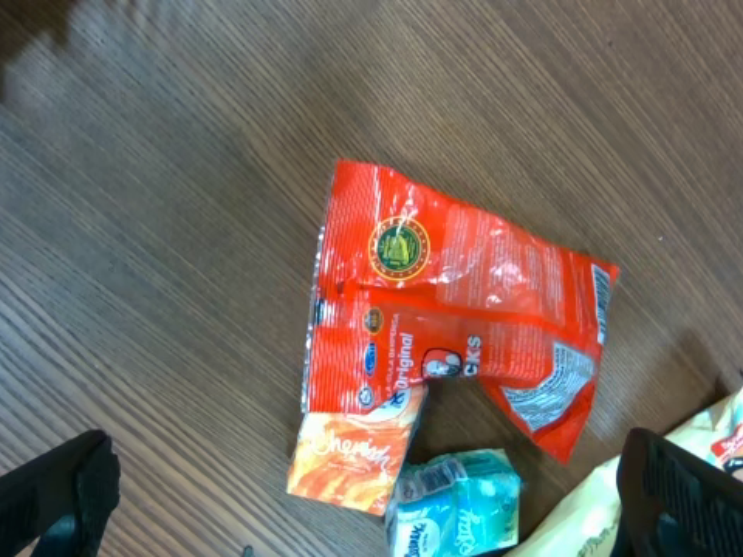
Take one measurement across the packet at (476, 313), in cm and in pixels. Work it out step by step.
Real size ≈ 14.1 cm
Edge pixels: (314, 282), (604, 339)
Size in the image = √((604 − 314)² + (339 − 282)²) = 296 px
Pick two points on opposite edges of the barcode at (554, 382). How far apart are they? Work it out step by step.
Real size ≈ 4.1 cm
Edge pixels: (517, 414), (586, 356)
Size in the image = √((586 − 517)² + (414 − 356)²) = 90 px
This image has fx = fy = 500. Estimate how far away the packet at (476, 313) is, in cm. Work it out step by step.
Depth = focal length × real size / size in the image = 500 × 14.1 / 296 = 23.8 cm
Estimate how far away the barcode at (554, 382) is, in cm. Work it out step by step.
Depth = focal length × real size / size in the image = 500 × 4.1 / 90 = 22.8 cm
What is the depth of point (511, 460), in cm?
29.5
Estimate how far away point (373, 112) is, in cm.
24.5
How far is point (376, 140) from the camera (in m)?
0.248
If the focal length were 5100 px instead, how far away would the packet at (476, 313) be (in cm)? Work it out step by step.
Depth = focal length × real size / size in the image = 5100 × 14.1 / 296 = 242.9 cm
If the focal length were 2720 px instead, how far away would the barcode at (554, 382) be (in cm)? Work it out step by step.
Depth = focal length × real size / size in the image = 2720 × 4.1 / 90 = 123.9 cm
